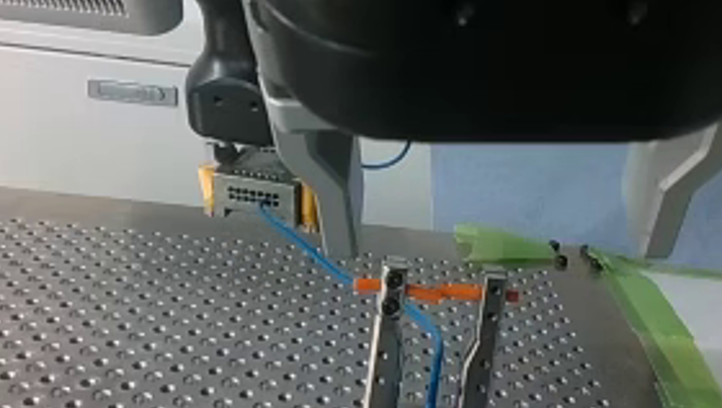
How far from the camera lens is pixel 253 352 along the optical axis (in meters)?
0.465

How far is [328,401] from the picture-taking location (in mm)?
423

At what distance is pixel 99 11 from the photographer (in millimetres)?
293

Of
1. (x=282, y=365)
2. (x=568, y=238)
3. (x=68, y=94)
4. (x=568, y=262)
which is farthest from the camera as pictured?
(x=68, y=94)

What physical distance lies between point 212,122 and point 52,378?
16.1 centimetres

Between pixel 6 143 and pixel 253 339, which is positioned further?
pixel 6 143

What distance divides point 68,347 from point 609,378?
0.315m

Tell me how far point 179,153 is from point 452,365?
0.750 metres

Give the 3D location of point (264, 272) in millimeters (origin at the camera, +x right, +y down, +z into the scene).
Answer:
(-68, 49, 568)

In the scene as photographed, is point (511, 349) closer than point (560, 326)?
Yes

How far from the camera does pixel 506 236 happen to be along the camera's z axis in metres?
0.654

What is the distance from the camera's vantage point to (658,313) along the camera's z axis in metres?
0.563

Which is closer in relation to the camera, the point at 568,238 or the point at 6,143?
the point at 568,238

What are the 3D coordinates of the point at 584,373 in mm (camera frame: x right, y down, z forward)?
(137, 104, 473)

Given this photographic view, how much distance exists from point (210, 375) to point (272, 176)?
0.388 feet

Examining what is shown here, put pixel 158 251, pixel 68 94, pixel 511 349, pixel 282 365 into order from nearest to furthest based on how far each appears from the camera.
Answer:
pixel 282 365 → pixel 511 349 → pixel 158 251 → pixel 68 94

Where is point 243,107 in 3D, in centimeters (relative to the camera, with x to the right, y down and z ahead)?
(-5.5, -4.6, 37.7)

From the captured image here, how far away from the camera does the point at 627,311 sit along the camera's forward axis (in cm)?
56.4

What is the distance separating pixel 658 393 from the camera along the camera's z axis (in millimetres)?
458

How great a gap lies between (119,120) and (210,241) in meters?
0.566

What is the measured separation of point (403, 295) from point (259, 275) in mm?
385

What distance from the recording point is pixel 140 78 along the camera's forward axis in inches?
43.23

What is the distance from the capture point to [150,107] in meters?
1.111
